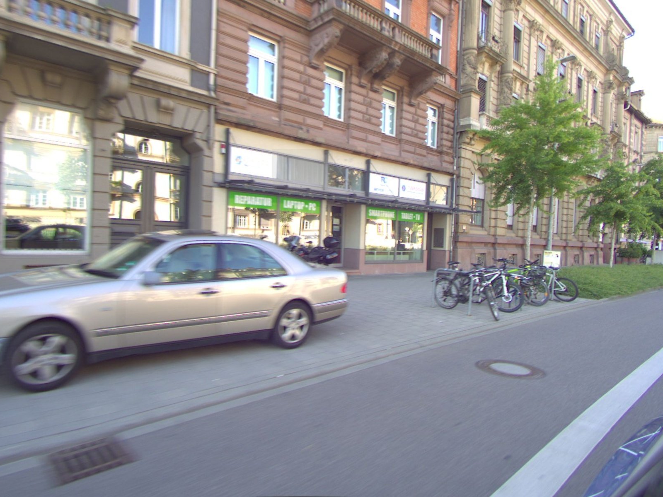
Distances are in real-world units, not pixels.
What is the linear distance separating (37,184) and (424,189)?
13.6m

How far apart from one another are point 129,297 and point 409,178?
14.0 metres

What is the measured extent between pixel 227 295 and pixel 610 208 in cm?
2272

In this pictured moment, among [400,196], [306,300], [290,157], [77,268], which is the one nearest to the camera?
[77,268]

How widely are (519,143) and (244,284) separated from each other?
11983 millimetres

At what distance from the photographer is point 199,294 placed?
452cm

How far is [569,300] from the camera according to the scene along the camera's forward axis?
11288 millimetres

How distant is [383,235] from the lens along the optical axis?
1715 cm

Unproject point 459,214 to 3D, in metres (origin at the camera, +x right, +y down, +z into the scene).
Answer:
(5.84, -1.52, 19.30)

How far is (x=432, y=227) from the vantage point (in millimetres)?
19337

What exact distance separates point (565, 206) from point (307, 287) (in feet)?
92.0

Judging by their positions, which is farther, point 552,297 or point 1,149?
point 552,297

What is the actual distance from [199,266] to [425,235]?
13.8 metres

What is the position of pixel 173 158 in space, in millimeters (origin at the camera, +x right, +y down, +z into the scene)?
(-4746, -2608, 12053)

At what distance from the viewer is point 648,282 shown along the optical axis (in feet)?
52.0

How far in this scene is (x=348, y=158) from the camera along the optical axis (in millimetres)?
14448

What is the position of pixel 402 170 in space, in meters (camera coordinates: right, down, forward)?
(2.79, -2.95, 16.50)

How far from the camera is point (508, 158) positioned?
14429 mm

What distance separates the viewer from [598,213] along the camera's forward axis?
21749 mm

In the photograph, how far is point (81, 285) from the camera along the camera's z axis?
12.5 feet

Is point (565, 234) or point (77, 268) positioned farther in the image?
point (565, 234)

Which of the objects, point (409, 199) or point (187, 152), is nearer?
point (187, 152)

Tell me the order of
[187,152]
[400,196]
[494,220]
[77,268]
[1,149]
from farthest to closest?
[494,220], [400,196], [187,152], [1,149], [77,268]
